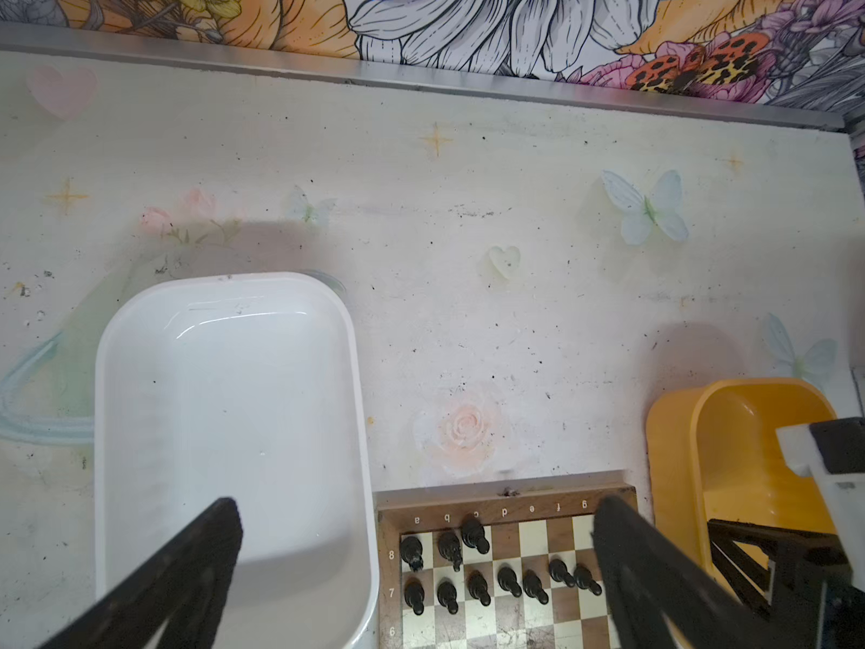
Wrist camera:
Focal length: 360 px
Is the white tray at <227, 404> left or right of the robot hand?
Answer: left
How much more must the gripper move forward for its fingers to be level with the white tray at <227, 404>?
Answer: 6.9 inches
